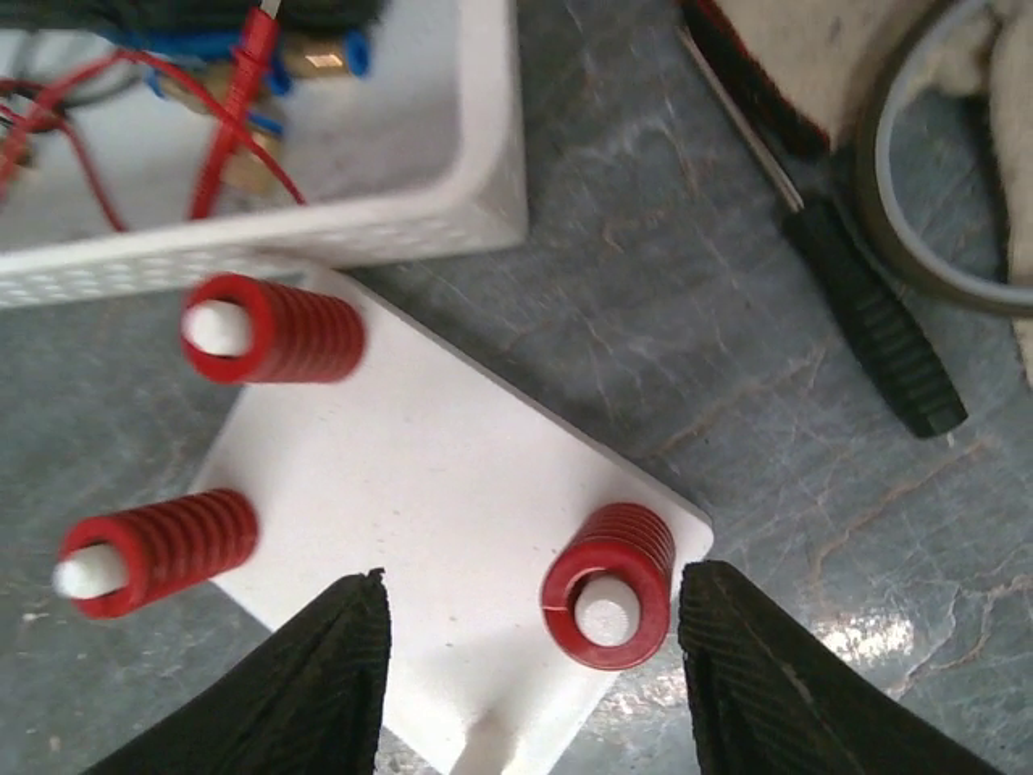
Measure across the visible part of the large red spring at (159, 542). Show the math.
Physical size ≈ 2.7 cm
Opposite edges: (148, 506), (176, 592)
Apparent size = √((176 − 148)² + (592 − 506)²) = 90 px
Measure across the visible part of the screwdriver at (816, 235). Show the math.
Physical size ≈ 14.2 cm
Opposite edges: (680, 31), (947, 431)
Apparent size = √((947 − 680)² + (431 − 31)²) = 481 px
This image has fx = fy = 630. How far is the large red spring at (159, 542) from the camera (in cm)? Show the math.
Depth = focal length × physical size ÷ apparent size = 630 × 2.7 ÷ 90 = 18.9 cm
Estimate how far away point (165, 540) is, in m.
0.184
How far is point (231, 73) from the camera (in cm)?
22.0
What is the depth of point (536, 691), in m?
0.199
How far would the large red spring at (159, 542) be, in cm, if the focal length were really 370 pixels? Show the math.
Depth = focal length × physical size ÷ apparent size = 370 × 2.7 ÷ 90 = 11.1 cm
